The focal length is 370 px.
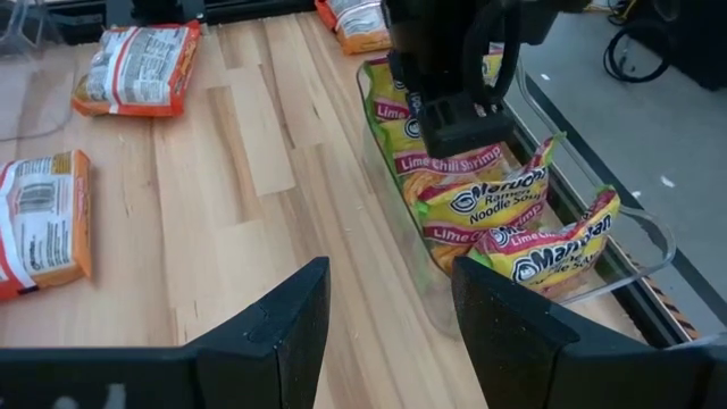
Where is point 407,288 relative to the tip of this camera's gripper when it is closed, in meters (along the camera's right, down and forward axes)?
(0.033, 0.055, 0.227)

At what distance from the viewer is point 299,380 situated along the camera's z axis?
70mm

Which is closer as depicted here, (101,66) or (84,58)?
(101,66)

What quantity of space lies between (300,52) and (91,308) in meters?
0.39

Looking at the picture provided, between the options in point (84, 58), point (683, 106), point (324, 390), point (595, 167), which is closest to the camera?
point (324, 390)

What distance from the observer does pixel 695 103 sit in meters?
1.72

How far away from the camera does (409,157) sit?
1.031 feet

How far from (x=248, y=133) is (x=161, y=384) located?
0.41 meters

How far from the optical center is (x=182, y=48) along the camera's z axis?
1.436 ft

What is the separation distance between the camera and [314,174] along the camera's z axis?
0.40 meters

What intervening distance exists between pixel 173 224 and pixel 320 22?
36.8 cm

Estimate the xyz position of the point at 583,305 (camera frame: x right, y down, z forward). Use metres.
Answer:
(0.207, 0.090, 0.338)

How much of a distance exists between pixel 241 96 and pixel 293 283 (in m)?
0.42

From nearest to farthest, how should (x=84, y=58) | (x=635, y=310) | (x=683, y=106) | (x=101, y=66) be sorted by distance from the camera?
1. (x=635, y=310)
2. (x=101, y=66)
3. (x=84, y=58)
4. (x=683, y=106)

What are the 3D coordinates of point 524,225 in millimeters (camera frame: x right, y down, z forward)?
(119, 13, 267)

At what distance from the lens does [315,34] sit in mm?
527

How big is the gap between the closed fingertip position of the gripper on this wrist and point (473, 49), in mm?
165

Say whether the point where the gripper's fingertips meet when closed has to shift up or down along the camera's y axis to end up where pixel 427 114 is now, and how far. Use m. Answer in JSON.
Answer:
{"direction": "up", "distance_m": 0.080}

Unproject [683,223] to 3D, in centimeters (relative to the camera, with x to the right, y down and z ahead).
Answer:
(122.4, 5.8, 137.9)

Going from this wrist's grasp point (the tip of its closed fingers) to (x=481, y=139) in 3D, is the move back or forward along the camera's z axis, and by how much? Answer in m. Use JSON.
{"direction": "forward", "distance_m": 0.124}

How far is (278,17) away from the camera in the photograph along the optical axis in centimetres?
54.2

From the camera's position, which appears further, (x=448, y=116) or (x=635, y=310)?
(x=635, y=310)

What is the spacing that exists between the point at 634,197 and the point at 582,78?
2.225 feet

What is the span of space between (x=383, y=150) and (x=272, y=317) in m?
0.28

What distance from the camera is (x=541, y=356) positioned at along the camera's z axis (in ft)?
0.21

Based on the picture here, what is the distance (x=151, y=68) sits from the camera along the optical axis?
1.336 feet

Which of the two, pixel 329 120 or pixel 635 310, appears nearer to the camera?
pixel 635 310
